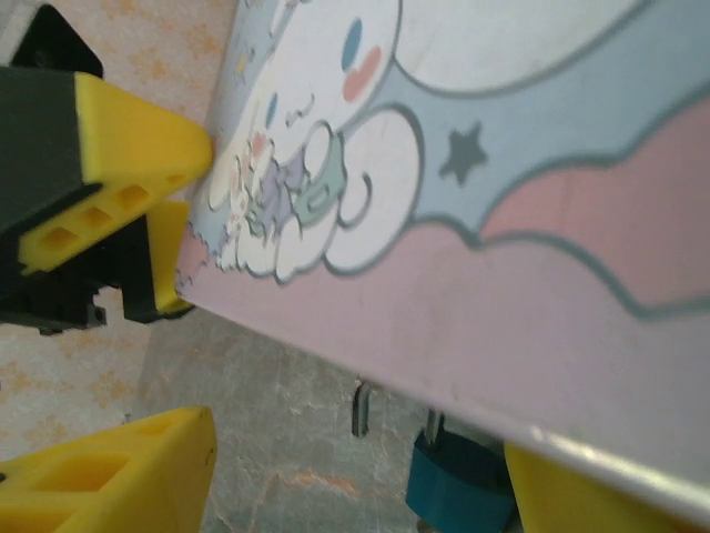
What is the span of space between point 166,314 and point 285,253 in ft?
0.503

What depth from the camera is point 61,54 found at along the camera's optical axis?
18.3 centimetres

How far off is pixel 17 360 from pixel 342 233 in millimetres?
727

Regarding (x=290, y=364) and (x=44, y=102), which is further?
(x=290, y=364)

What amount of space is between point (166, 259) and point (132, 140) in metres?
0.092

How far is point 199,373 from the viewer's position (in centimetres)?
37.2

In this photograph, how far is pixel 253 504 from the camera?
227 millimetres

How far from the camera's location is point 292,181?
8.0 cm

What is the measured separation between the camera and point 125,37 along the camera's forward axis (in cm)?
64.3

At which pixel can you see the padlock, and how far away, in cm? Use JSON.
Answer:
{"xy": [456, 490], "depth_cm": 10.1}

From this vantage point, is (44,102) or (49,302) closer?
(44,102)

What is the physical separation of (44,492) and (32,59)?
182 millimetres

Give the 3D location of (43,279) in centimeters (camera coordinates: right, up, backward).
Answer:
(-11.6, -0.6, -15.8)

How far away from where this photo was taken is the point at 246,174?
0.102 meters

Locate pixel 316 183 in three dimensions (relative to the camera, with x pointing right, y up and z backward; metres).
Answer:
(-0.007, 0.013, -0.073)

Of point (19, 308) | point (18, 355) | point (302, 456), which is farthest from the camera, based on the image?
point (18, 355)

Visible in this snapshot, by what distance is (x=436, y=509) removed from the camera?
0.103m

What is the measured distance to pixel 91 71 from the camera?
7.84 inches
